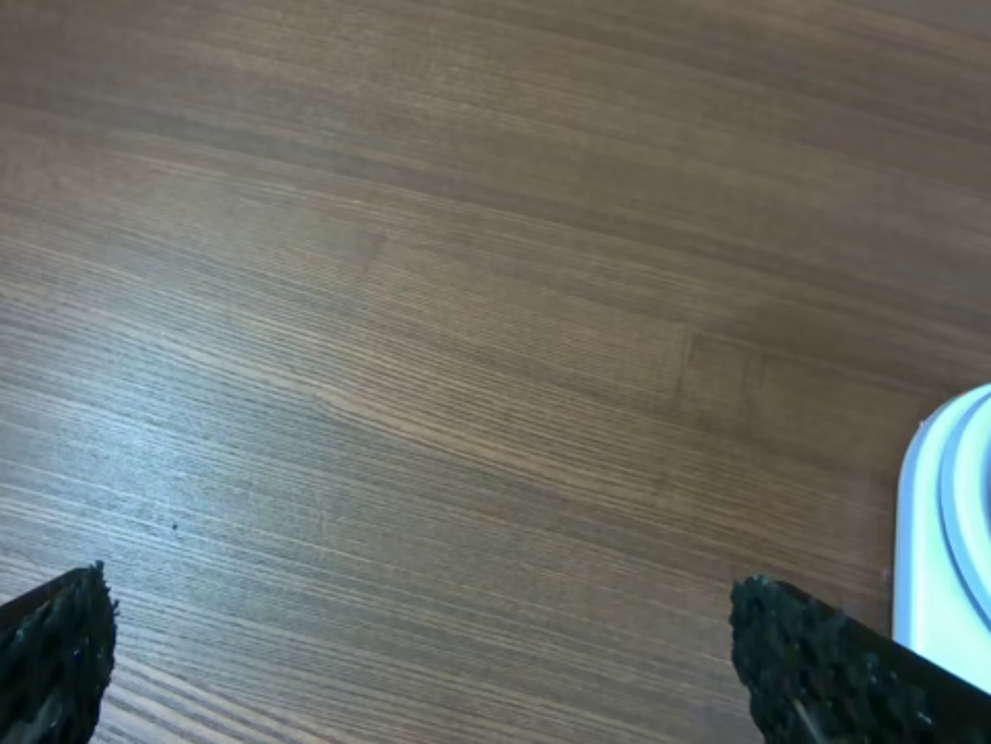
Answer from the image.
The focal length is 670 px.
required lateral move for the white scale located at 967,621: Right.
remaining end effector advance to the white scale located at 967,621: 5 in.
vertical aim offset for the white scale located at 967,621, gripper frame: Down: 5 in.
